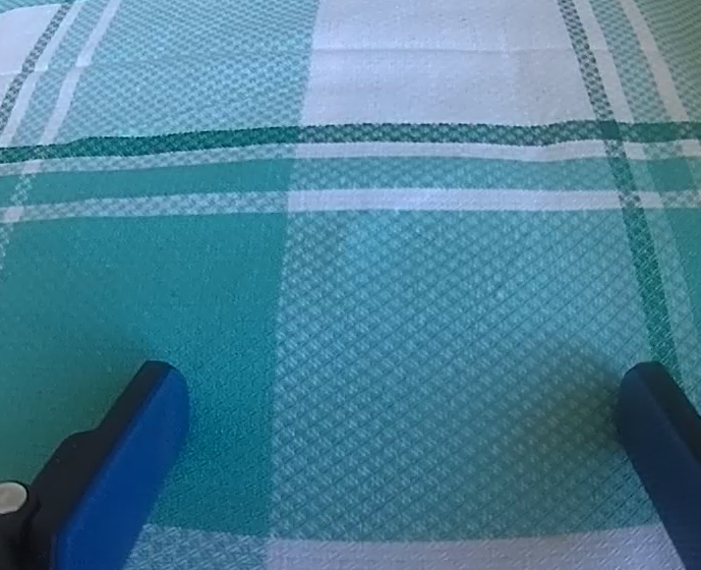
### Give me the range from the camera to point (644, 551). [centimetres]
10.0 centimetres

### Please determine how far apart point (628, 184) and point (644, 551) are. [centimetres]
8.6 centimetres

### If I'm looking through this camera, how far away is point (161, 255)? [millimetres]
141 millimetres

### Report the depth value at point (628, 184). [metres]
0.140 metres

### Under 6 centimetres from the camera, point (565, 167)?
nope

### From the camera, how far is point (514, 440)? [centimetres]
11.4 centimetres

